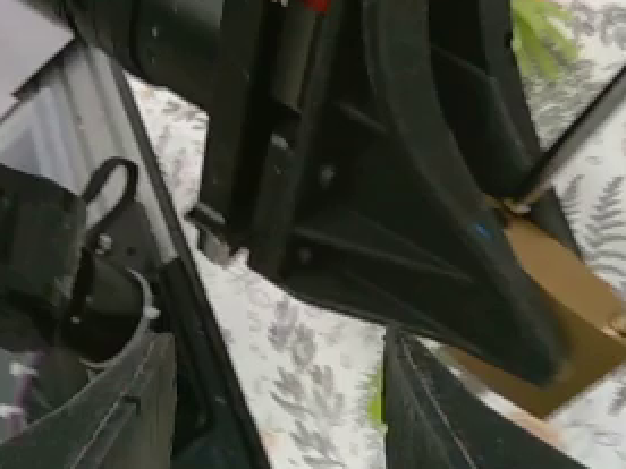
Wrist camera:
Check whether the distance from the camera to the point at (87,12) exceeds 0.12 m. Return a boolean. -> true
In this picture, how far from the camera is the point at (545,189)? In metres, please. Roughly is fine. -> 0.23 m from the camera.
Report the depth value at the point at (261,259). In metres, please. Roughly is fine. -> 0.24 m.
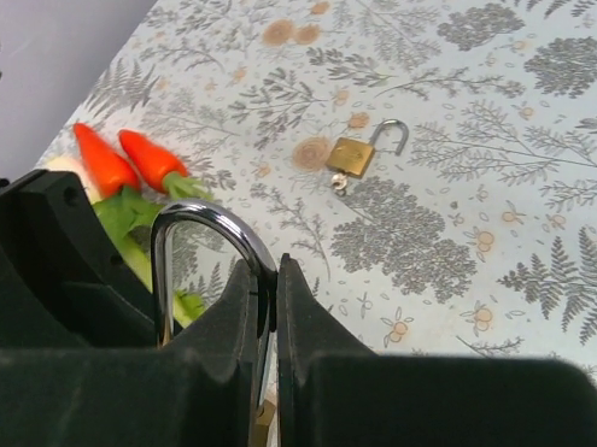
Check whether the distance from the camera to the point at (505,227) exceeds 0.2 m. Return a boolean. -> true
In this picture, how far from the camera is the point at (11,440)? In metres, please. Roughly is fine. -> 0.03 m from the camera.
Report the depth value at the point at (27,210). In metres, please. Roughly is fine. -> 0.17 m.
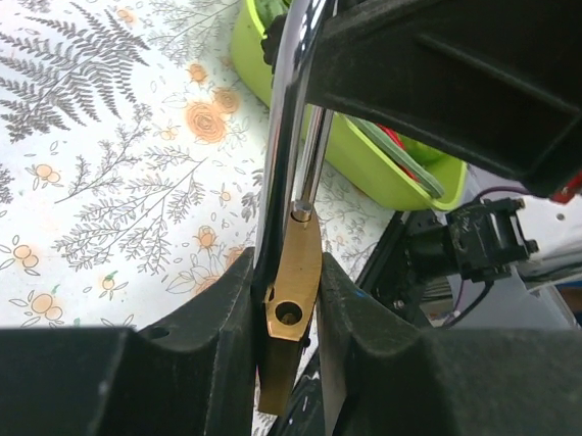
Check whether the distance from the camera to the point at (19,89) exceeds 0.2 m. Return a boolean. -> true
In this picture, how far from the camera is the point at (490,85)? In metres, please. Roughly is fine. -> 0.11 m from the camera.
Report the depth value at the point at (225,1). In metres, please. Roughly is fine. -> 0.46 m.
